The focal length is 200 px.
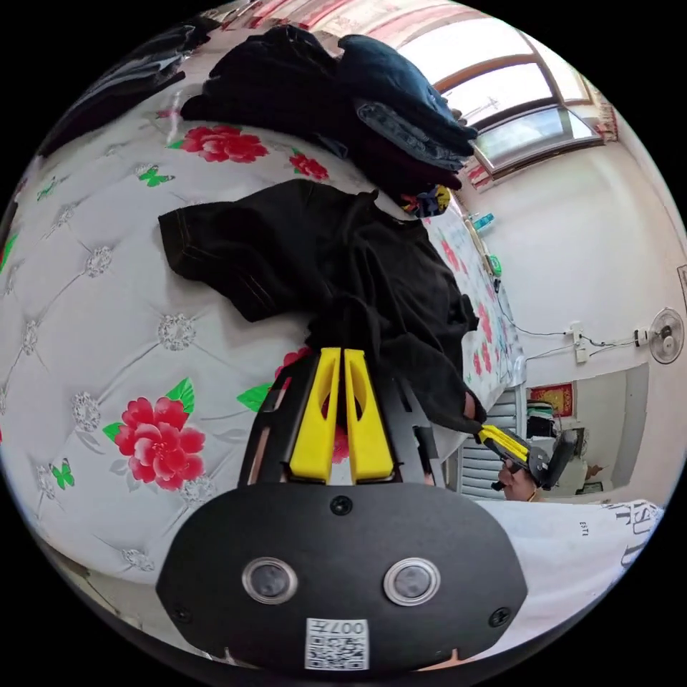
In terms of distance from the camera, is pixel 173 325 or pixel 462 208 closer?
pixel 173 325

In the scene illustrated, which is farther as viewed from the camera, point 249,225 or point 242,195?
point 242,195

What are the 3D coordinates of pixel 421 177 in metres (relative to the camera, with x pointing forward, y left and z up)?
(0.358, -0.182, 0.413)

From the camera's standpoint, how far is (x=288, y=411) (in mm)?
80

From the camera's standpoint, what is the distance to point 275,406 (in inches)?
3.23

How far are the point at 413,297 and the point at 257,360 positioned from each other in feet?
0.821

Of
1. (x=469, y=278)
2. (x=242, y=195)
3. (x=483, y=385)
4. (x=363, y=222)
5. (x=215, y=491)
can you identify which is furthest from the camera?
(x=469, y=278)

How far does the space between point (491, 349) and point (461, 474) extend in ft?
5.289

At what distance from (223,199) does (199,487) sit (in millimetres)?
291

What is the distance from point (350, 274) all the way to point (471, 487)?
2.342 m

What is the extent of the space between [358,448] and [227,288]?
0.557 feet

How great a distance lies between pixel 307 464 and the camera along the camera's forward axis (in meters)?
0.062

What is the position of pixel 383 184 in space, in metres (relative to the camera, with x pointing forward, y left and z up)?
(0.384, -0.089, 0.396)

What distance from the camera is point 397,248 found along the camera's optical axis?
34.3cm

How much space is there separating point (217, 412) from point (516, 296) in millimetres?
1961

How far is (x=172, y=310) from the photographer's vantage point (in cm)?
13.1

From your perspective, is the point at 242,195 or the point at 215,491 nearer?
the point at 215,491

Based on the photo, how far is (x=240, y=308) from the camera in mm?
167

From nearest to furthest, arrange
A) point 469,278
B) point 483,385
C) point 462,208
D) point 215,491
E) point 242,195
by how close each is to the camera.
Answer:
1. point 215,491
2. point 242,195
3. point 483,385
4. point 469,278
5. point 462,208

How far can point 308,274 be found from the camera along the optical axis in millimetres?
177

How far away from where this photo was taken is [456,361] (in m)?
0.407

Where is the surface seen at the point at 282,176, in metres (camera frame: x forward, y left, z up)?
(0.225, 0.095, 0.258)

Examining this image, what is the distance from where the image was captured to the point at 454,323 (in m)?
0.410
